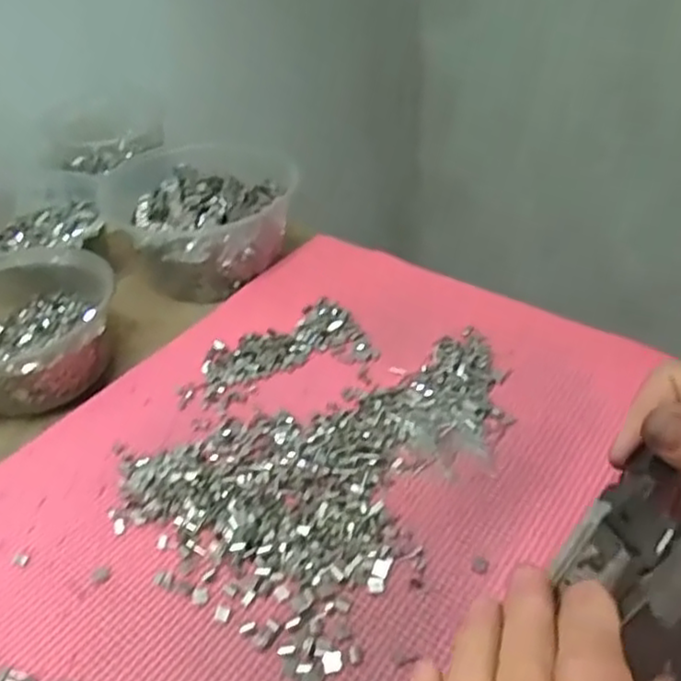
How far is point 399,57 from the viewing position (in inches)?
43.78

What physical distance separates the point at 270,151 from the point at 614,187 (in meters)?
0.676

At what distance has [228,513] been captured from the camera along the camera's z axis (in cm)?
33.5

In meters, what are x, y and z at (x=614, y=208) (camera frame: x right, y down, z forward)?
(0.464, -0.224, 1.181)

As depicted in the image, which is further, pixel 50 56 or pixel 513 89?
pixel 50 56

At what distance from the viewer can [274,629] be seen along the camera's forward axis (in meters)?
0.293

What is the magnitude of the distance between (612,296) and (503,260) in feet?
0.735

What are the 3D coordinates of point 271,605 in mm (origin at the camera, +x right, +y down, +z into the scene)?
(-30, 115, 301)

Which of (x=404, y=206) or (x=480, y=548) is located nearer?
(x=480, y=548)

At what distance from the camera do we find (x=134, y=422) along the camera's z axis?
0.396m

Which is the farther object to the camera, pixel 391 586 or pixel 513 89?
pixel 513 89

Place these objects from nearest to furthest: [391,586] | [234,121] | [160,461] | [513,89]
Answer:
[391,586]
[160,461]
[513,89]
[234,121]

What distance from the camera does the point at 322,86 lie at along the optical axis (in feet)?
4.140

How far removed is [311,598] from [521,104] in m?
0.943

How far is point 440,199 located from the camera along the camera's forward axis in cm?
136.4

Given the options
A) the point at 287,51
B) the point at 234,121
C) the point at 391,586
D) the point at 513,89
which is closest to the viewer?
the point at 391,586

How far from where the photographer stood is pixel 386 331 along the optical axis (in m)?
0.481

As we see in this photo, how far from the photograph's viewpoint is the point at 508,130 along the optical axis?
3.720ft

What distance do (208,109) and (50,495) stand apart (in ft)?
3.767

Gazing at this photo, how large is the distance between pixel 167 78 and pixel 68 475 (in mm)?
1135

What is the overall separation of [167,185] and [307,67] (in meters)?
0.807

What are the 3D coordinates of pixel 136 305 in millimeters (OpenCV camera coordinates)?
(-147, -25, 502)

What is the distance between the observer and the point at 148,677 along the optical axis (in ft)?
0.927
